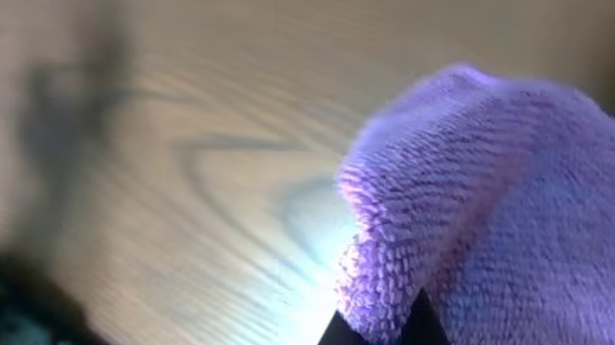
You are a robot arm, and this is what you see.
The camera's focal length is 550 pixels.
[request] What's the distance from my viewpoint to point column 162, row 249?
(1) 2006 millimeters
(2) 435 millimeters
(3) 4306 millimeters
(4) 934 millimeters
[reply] 2
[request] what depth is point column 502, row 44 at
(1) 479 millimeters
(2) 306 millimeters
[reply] 2
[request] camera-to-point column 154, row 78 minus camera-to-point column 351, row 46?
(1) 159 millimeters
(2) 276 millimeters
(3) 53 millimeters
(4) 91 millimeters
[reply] 4
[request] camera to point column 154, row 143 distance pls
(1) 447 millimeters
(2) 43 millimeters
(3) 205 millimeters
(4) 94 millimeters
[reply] 1
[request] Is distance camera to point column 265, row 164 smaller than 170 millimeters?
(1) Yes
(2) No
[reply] 2
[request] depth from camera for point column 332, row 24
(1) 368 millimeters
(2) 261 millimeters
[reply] 1
